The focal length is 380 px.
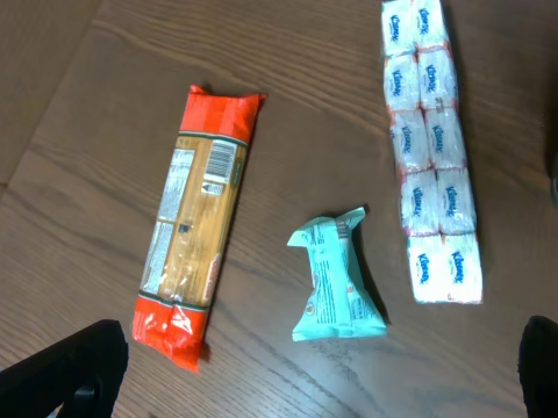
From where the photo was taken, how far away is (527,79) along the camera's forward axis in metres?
0.354

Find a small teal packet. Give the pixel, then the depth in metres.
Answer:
[334, 279], 0.337 metres

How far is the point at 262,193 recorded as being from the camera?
420 millimetres

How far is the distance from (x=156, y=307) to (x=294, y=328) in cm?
14.5

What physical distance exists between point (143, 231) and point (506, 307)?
39.5 centimetres

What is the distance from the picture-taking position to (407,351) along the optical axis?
0.349m

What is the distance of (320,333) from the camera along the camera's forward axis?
1.144 ft

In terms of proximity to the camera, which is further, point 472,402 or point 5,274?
point 5,274

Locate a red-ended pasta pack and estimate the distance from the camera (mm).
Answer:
[198, 226], 402 mm

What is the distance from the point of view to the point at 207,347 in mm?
412

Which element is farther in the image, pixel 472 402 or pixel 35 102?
pixel 35 102

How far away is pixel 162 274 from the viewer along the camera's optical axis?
0.401 metres

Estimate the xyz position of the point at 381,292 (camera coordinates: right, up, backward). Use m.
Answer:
(0.101, -0.081, -0.364)

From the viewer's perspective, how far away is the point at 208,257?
15.77 inches

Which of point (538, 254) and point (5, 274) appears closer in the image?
point (538, 254)

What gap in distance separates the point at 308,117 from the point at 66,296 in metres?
0.369

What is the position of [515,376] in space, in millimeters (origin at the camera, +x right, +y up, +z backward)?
(206, -146, -314)

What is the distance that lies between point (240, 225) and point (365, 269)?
0.474ft

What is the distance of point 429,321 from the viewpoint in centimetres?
34.7
